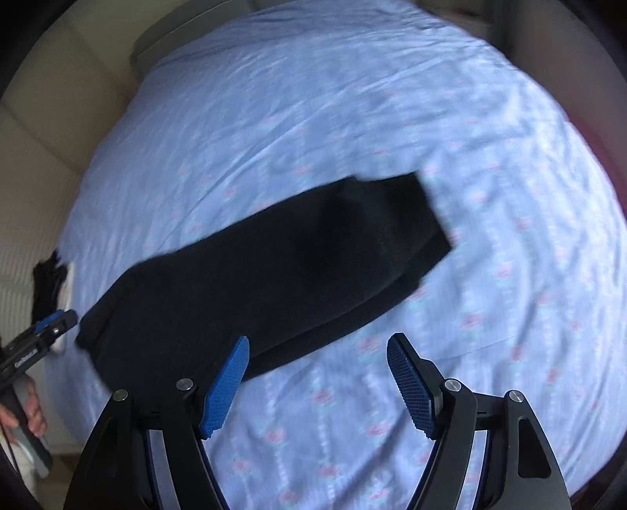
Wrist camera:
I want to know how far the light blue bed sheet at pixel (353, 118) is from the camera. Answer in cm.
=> Approximately 30.4 cm.
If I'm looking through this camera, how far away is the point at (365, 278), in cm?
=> Approximately 22.3 cm.
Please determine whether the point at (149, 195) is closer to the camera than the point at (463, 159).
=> No.
